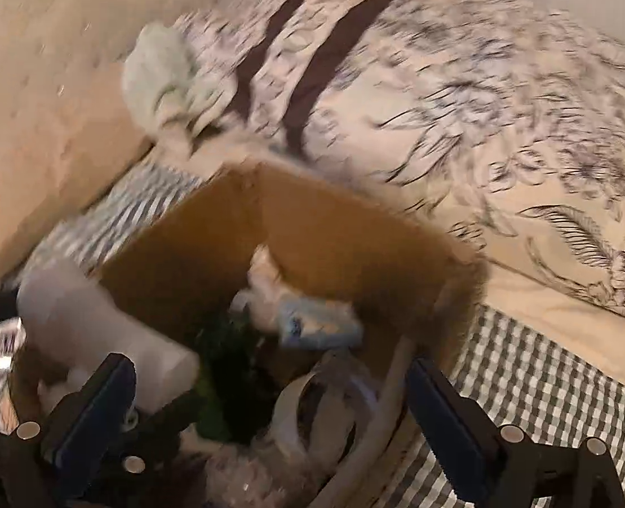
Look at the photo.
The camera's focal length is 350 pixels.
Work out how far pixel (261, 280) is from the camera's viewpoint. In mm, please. 335 mm
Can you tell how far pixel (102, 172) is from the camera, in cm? 49.9 cm
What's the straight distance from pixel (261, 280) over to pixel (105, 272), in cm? 15.2 cm
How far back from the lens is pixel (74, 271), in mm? 142 mm
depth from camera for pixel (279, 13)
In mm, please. 381 mm
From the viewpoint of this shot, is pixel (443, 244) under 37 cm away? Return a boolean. true
